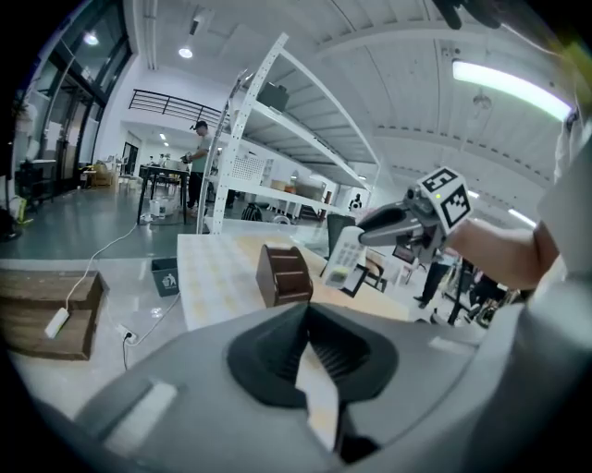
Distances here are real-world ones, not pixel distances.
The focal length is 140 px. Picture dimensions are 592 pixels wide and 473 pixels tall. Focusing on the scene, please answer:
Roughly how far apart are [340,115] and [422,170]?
3817 millimetres

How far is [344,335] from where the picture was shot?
0.07 meters

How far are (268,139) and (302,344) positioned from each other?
51.91 inches

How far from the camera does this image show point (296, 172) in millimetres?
4094

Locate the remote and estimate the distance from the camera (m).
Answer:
(344, 259), 0.250 m

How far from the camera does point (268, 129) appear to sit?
82.7 centimetres

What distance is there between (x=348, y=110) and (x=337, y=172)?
4.667 feet

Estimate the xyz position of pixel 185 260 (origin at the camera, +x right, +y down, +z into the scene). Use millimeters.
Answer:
(-372, 85, 363)

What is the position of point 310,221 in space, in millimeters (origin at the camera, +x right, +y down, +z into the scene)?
(237, -411, 4371)

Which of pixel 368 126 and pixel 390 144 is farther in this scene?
pixel 390 144

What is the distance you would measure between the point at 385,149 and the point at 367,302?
3983 millimetres

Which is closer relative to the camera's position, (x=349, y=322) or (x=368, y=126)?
(x=349, y=322)

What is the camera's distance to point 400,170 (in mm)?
3591

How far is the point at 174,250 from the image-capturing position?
1.06 meters

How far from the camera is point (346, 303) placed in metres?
0.41

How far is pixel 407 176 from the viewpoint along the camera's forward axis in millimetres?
3516

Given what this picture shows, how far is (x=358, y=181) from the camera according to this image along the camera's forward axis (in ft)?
5.19

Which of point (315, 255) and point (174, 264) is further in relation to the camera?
point (174, 264)
